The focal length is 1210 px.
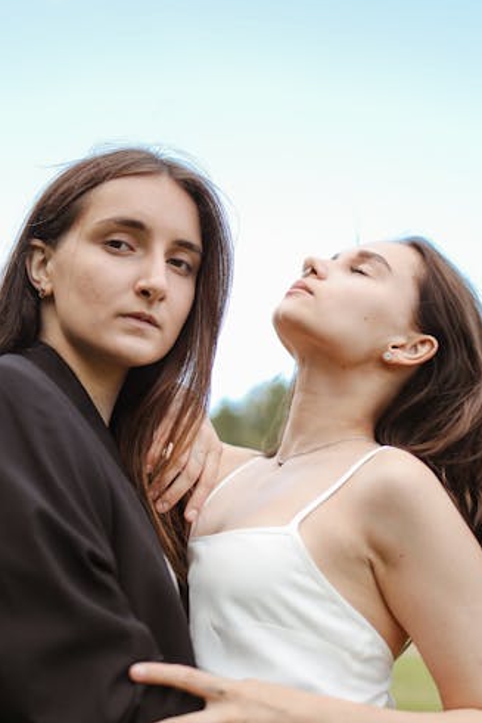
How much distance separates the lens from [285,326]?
2.98 metres

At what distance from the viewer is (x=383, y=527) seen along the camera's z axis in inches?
100

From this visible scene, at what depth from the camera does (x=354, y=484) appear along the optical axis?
264 cm

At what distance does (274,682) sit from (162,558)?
364 millimetres

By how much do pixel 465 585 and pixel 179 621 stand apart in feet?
1.97

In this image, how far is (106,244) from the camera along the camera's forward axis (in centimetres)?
267

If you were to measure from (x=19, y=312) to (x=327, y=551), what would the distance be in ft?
2.91

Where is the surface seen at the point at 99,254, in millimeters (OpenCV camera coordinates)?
(-310, -234, 2642)

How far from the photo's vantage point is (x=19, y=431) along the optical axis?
2.21 m

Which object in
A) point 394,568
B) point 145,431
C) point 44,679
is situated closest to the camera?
point 44,679

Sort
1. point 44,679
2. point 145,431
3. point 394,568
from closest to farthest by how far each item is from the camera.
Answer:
point 44,679, point 394,568, point 145,431

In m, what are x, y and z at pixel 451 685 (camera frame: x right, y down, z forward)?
(0.43, 0.66, 2.48)

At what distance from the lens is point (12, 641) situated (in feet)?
6.67

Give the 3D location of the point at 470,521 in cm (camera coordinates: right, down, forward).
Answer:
(56, 39, 297)

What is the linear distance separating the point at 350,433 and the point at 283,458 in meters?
0.19

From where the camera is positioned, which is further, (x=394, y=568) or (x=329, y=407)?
(x=329, y=407)

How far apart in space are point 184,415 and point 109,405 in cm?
24

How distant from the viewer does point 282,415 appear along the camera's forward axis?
12.9ft

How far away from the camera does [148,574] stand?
2288mm

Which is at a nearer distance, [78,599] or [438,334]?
[78,599]

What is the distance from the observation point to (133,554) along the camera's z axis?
2.29m

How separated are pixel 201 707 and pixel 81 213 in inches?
45.0
